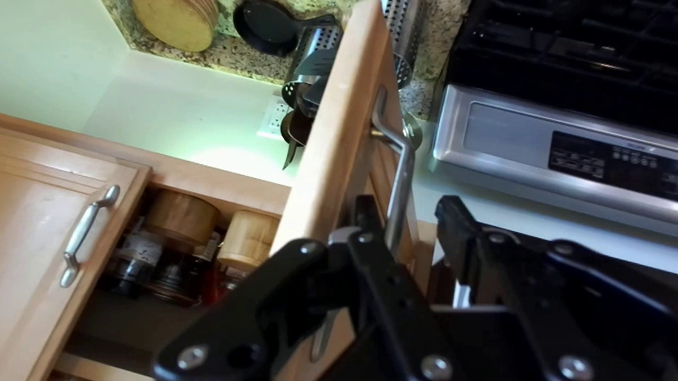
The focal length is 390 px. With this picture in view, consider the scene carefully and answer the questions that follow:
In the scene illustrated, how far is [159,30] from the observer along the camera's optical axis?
920 mm

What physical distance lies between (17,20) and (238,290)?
868 millimetres

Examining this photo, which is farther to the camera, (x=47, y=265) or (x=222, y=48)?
(x=222, y=48)

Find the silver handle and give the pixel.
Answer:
(401,174)

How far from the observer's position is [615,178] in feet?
2.400

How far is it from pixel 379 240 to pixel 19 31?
2.872ft

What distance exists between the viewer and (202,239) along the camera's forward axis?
0.552m

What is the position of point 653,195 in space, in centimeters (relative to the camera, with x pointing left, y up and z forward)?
(-57.9, -0.8, 72.2)

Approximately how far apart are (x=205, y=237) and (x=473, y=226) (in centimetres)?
48.6

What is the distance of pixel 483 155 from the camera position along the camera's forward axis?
737mm

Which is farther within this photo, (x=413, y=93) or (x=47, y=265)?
(x=413, y=93)

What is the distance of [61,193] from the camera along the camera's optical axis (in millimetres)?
491

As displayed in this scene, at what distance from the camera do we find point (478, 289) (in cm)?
12.8

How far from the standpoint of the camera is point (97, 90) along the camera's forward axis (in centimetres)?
91.9

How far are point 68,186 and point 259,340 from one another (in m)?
0.525

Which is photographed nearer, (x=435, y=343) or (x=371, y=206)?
(x=435, y=343)

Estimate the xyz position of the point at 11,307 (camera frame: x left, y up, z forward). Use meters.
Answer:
(0.368, -0.130, 0.433)

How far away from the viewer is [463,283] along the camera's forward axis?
143mm
